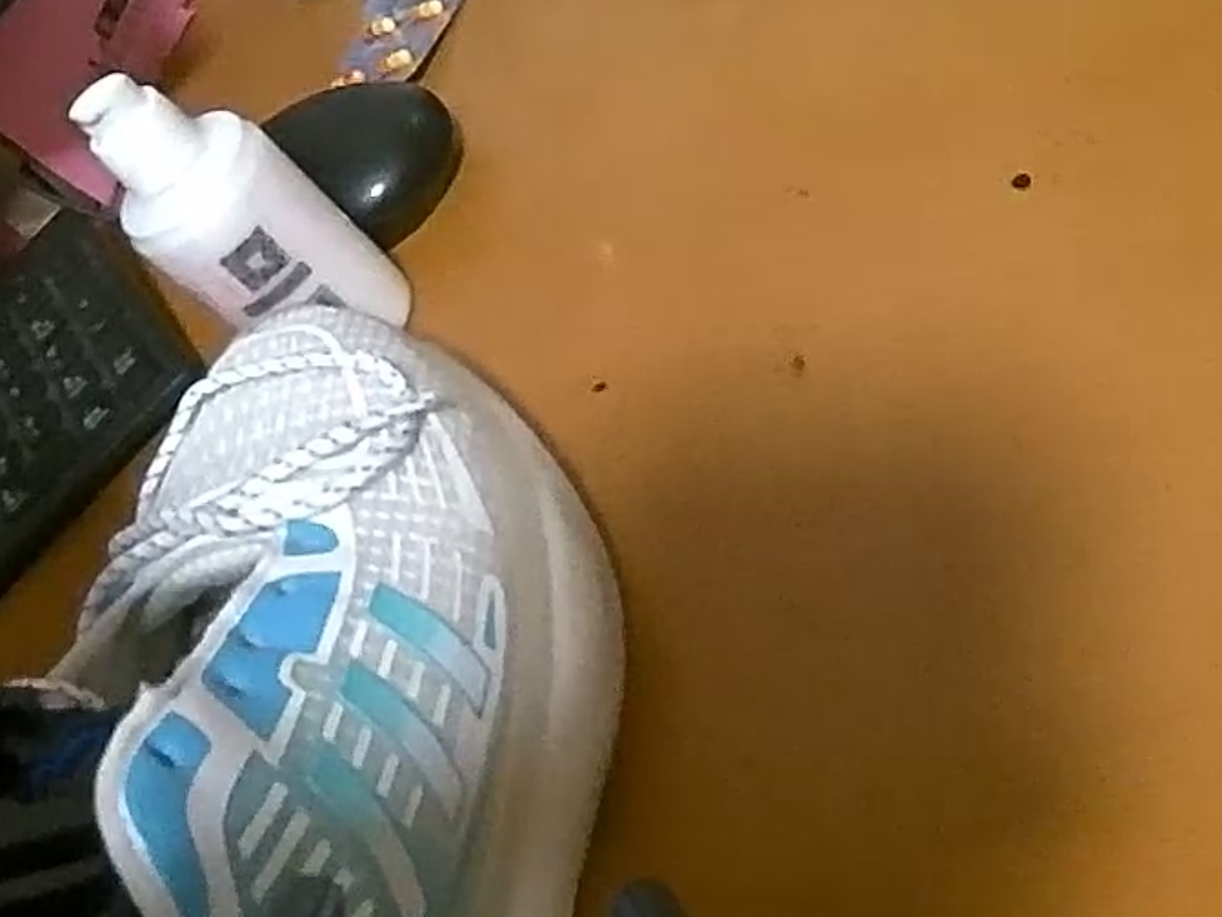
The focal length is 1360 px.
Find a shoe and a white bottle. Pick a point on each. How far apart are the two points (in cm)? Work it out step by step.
Shoe: at (351, 619), depth: about 23.3 cm
White bottle: at (220, 208), depth: about 32.8 cm
Offset across the image: about 10.9 cm
Depth offset = 32.8 - 23.3 = 9.5 cm
Straight-line distance = sqrt(offset across the image^2 + depth offset^2) = sqrt(10.9^2 + 9.5^2) = 14.5 cm
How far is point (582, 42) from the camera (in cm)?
40.0
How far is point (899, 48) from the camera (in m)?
0.32
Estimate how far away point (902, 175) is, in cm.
30.2
